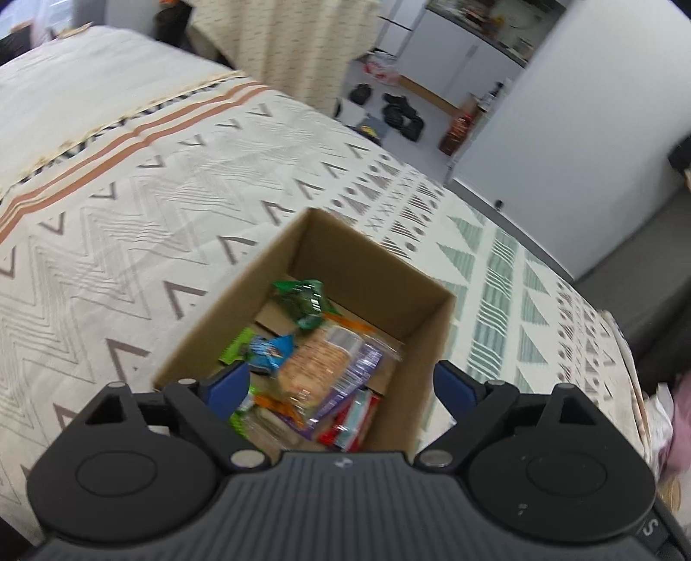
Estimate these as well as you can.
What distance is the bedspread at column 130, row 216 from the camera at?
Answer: Approximately 30.1 cm.
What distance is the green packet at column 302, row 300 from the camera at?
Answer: Approximately 28.3 cm.
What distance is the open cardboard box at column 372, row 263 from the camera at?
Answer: Approximately 27.9 cm.
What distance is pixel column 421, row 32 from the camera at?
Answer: Approximately 182.6 cm.
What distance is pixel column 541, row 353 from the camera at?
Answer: Approximately 42.3 cm.
